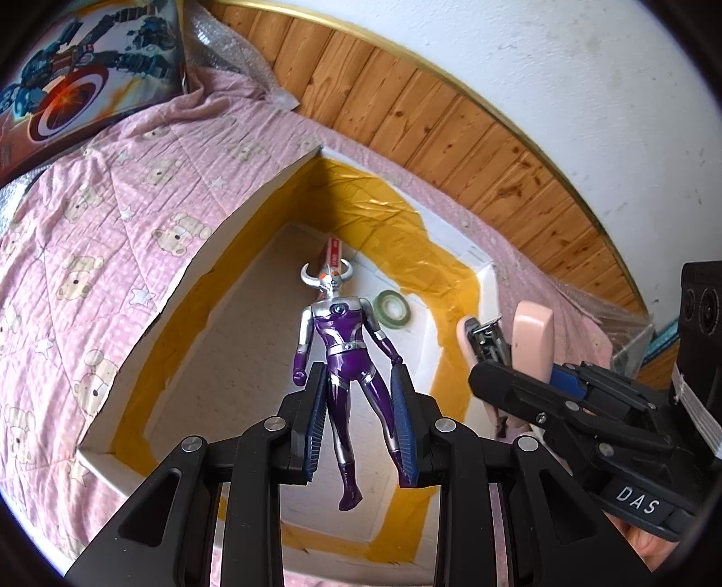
- Taking depth into account, what's the distance between the surface at (314, 426) and the surface at (244, 303)? A rough figure will do.
- 0.20 metres.
- How far back from the lens is the surface at (314, 426)? A rough figure will do.
- 0.08 metres.
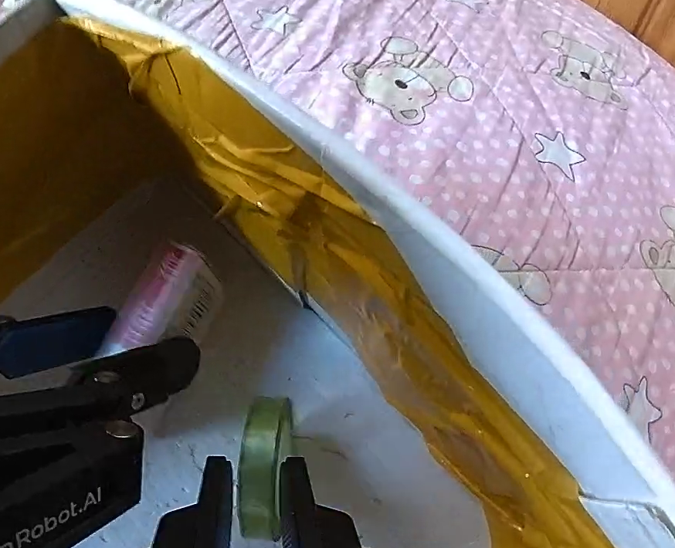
- Taking depth into account, what's the distance between the surface at (28, 200) and the surface at (403, 352)? A rough figure will do.
- 0.15 metres.
- How far back from the lens is the surface at (28, 200)? A rough figure will do.
- 0.15 metres.
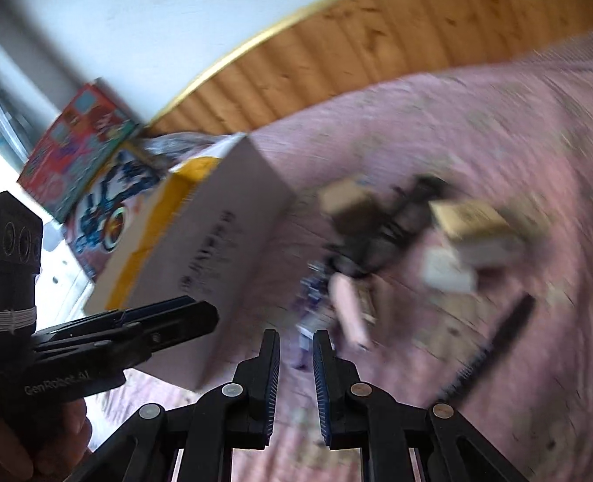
- Taking depth into account, what's the distance between the surface at (465, 282) and the surface at (301, 157)? A rough figure will do.
- 0.36 metres.
- How far back from the lens is the surface at (184, 331)? A rough figure will do.
- 0.12 metres.
